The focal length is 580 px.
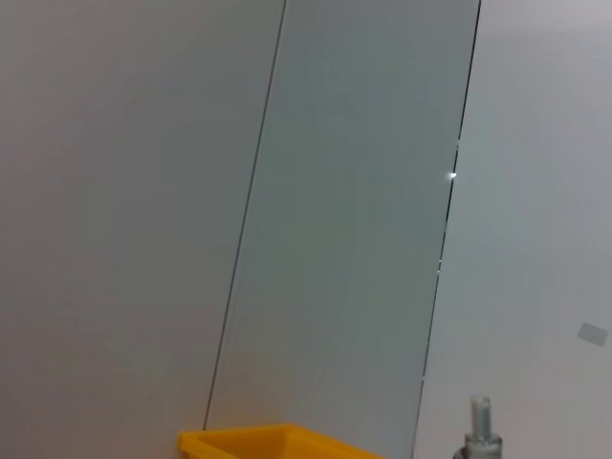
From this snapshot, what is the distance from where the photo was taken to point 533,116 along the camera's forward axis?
30.59 inches

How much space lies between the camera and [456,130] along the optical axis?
32.34 inches

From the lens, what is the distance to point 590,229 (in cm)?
71.5

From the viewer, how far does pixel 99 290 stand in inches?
15.32

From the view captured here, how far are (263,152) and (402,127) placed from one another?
0.830 ft

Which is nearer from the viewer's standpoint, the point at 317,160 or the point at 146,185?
the point at 146,185

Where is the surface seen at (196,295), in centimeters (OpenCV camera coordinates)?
(-8.1, 5.0, 45.6)

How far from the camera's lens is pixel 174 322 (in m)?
0.44

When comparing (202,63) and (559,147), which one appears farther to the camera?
(559,147)

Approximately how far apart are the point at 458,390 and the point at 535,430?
101 millimetres

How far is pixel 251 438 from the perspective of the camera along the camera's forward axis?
0.51 metres

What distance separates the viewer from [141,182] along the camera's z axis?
1.338 ft

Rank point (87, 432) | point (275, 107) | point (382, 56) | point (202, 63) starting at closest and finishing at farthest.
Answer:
point (87, 432) → point (202, 63) → point (275, 107) → point (382, 56)

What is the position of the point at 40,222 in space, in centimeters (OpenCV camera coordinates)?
(-15.6, -0.6, 35.4)

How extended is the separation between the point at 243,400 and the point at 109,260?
0.624 feet

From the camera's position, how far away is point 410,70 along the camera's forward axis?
70.2cm

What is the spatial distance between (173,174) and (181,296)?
0.09 m

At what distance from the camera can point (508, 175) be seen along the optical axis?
0.78 meters

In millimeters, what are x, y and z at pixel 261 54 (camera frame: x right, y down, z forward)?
(-32, -150, 494)

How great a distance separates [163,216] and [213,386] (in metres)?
0.15

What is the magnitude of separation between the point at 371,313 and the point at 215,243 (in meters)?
0.27

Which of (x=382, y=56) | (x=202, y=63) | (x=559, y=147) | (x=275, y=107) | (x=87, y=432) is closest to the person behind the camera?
(x=87, y=432)
